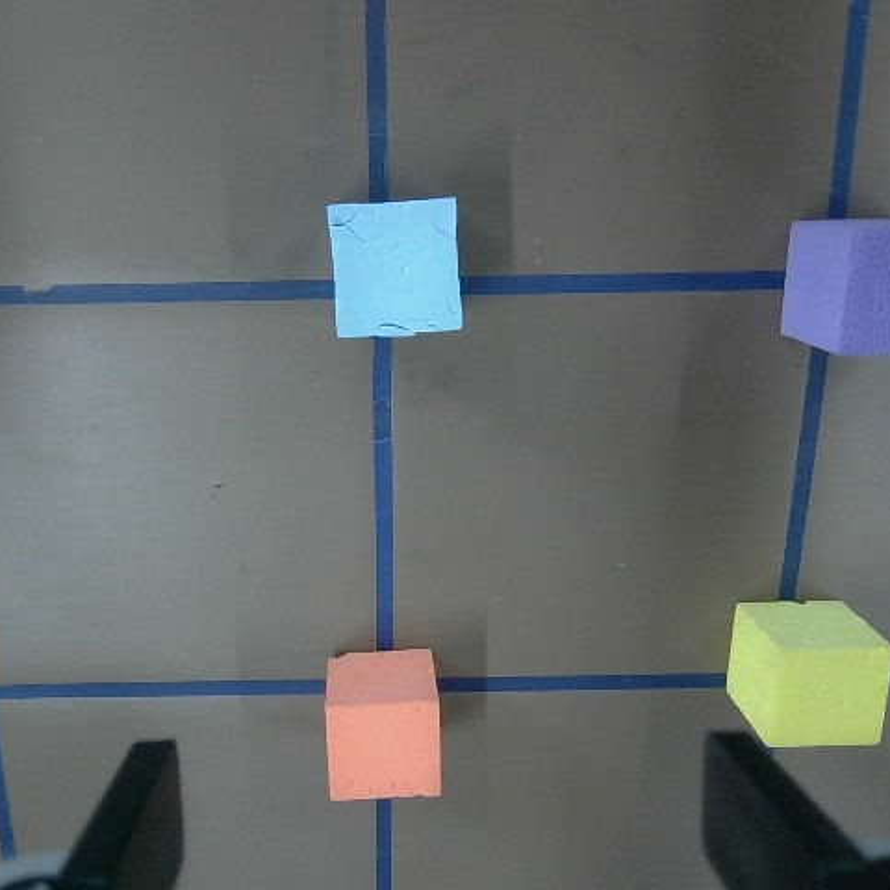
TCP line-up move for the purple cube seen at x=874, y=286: right 21.7 centimetres, up 10.4 centimetres
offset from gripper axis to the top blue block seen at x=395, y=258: left 0.2 centimetres, up 11.6 centimetres
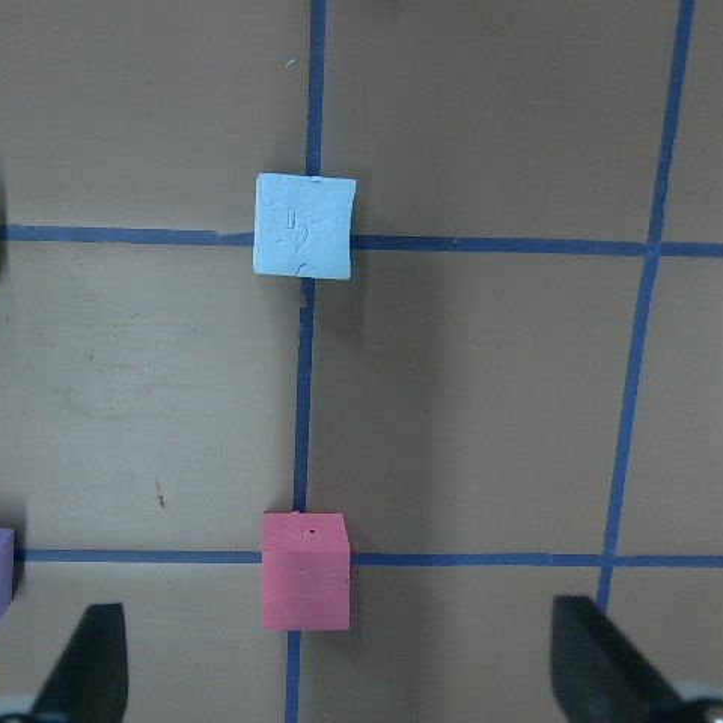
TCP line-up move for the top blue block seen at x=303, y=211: left 0.0 centimetres, up 11.9 centimetres
